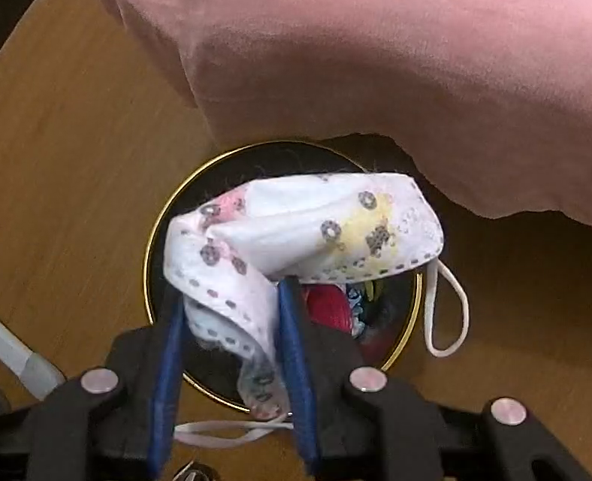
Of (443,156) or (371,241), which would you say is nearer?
(371,241)

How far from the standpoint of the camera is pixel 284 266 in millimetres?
121

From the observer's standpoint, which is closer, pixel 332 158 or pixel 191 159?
pixel 332 158

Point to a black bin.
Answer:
[157,247]

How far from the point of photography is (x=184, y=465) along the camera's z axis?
603 mm

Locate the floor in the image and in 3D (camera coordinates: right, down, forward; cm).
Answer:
[52, 142], at (-43.3, -16.9, 72.6)

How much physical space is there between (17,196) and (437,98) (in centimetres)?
74.3

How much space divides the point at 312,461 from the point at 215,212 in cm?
7.2

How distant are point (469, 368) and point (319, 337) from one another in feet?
1.823

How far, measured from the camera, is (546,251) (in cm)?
58.4

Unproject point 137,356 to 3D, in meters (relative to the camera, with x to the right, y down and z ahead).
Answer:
(-0.031, 0.024, 0.087)

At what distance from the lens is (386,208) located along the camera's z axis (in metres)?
0.132

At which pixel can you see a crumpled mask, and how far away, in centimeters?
(292, 240), 12.0 centimeters

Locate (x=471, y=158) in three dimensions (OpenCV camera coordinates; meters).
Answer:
(0.127, -0.055, 0.311)

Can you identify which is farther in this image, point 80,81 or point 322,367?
point 80,81

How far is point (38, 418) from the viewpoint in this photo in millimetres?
65

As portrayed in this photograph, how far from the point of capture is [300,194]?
129 mm

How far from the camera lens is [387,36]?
9.35 inches

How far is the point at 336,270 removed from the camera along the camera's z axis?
12.7 centimetres

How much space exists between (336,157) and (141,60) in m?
0.499
